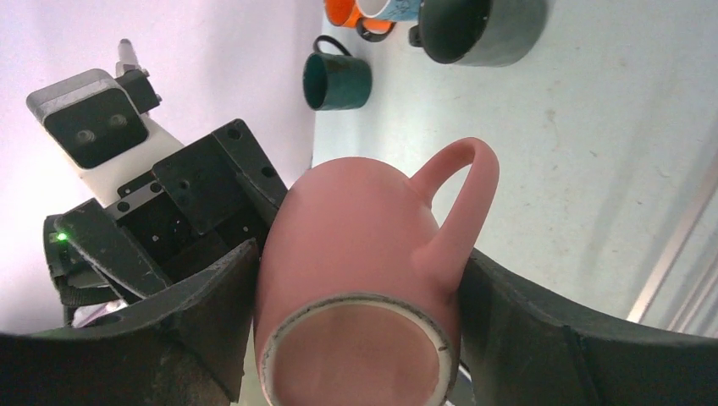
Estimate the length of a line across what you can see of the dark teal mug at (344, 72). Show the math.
True size ≈ 11.0 cm
Edge pixels: (303, 72), (371, 72)
Size in the image = 371 - 303 = 68 px
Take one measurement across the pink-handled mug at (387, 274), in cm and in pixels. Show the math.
True size ≈ 6.7 cm
Edge pixels: (264, 248), (457, 289)
Size in the image = √((457 - 264)² + (289 - 248)²) = 197 px
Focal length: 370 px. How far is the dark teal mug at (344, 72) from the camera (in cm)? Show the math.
Depth = focal length · true size / size in the image = 370 · 11.0 / 68 = 59.9 cm
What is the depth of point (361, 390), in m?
0.108
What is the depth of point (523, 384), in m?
0.080
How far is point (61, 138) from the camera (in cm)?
18.4
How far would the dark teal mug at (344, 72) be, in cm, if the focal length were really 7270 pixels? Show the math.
Depth = focal length · true size / size in the image = 7270 · 11.0 / 68 = 1176.0 cm
